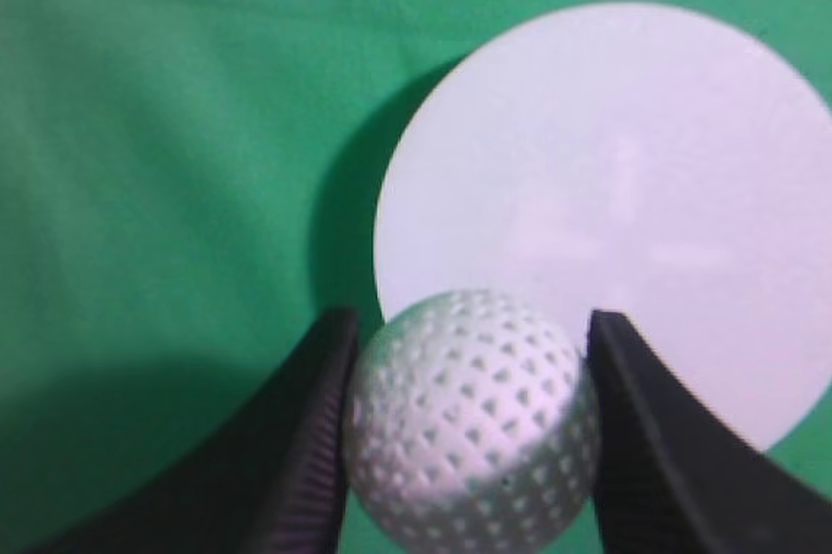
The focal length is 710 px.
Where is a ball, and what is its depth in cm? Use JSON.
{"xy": [474, 436], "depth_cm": 9.0}
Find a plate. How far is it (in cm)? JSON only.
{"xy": [640, 188], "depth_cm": 17.6}
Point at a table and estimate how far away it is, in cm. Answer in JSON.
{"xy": [159, 115], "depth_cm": 20.3}
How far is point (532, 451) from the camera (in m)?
0.091
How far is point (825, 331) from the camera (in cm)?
17.3
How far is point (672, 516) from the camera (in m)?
0.071
